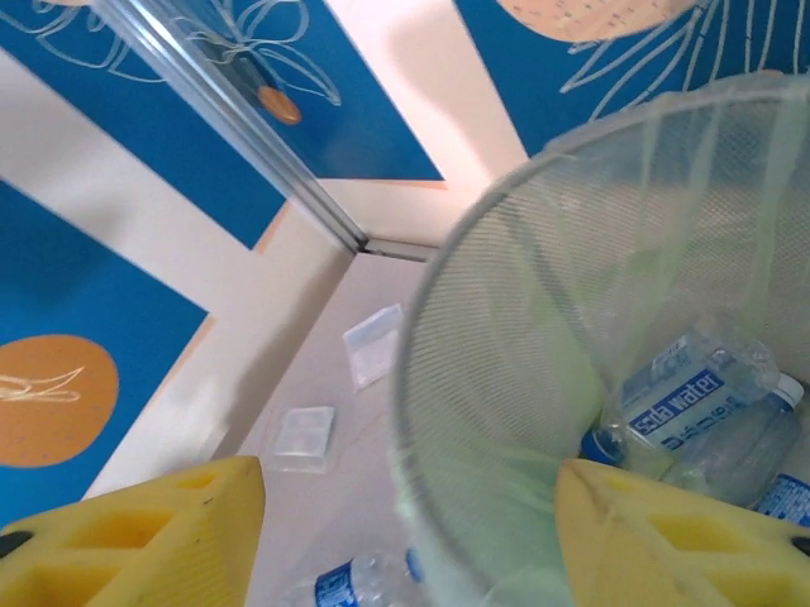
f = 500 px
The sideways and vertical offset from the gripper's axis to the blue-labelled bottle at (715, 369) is 224mm to the right and 132mm down.
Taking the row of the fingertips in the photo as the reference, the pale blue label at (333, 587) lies below it.
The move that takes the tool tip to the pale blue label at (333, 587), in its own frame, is 68mm to the left, 371mm down and 223mm forward.
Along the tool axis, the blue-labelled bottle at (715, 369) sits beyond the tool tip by 232mm.
